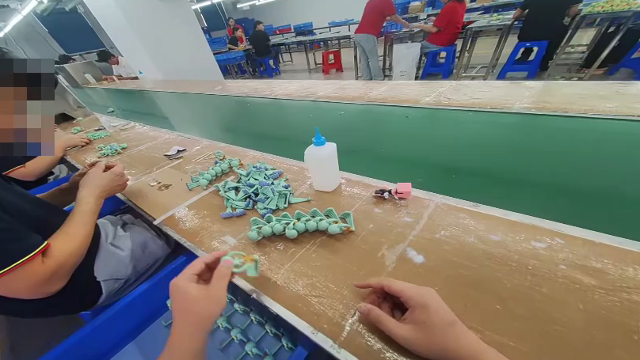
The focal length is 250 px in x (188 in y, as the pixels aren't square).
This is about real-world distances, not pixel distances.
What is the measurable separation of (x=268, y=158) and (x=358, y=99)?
0.635 m

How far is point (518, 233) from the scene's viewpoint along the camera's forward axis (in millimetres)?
459

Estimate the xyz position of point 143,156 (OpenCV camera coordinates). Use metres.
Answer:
(-0.733, -0.126, 0.976)

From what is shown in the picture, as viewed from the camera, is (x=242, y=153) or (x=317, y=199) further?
(x=242, y=153)

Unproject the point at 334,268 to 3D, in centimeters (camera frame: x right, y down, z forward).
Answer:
(2.5, 20.7, 43.2)

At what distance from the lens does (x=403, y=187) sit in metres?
0.548

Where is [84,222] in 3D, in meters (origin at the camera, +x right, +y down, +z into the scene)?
(-0.535, 0.127, 0.512)

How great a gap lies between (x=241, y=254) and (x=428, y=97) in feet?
3.714

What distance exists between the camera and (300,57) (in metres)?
5.560

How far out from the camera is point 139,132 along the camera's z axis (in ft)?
4.262

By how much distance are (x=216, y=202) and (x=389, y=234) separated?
17.68 inches

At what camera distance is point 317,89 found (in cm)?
144.1

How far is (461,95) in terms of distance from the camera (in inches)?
42.74

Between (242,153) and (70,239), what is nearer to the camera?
(70,239)

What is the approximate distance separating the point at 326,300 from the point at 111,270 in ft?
2.059

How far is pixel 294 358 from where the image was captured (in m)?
0.393

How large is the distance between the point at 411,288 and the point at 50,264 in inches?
25.58

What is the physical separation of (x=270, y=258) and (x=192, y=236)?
0.217 metres

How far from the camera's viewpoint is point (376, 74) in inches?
132.09

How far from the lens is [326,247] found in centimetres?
47.5
